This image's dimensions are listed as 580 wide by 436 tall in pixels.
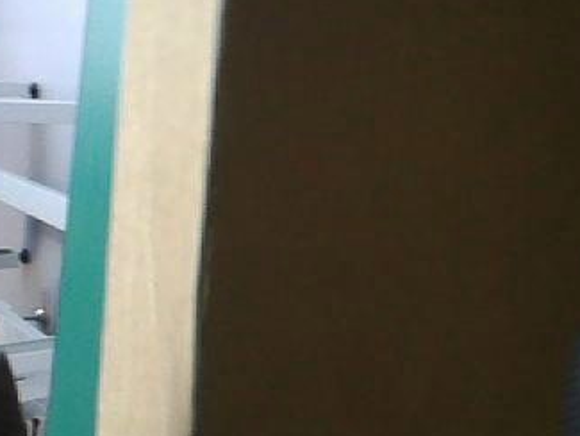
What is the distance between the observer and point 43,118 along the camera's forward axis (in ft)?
6.517

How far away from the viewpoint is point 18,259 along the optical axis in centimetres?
305.6

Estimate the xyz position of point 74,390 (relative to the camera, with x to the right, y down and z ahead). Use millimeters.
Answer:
(-163, 130, 674)

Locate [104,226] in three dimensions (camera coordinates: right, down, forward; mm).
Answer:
(-132, 6, 625)

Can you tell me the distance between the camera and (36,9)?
2.852 metres

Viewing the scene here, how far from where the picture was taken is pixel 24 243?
10.020 feet

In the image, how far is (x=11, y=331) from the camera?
107.02 inches

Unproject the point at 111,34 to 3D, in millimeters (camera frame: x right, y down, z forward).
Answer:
(-124, -127, 607)

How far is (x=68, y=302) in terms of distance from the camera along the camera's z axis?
67.9 cm

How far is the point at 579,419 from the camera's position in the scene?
0.115m

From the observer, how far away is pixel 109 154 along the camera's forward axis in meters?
0.615

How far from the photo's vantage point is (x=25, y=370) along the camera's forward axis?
2.104 metres
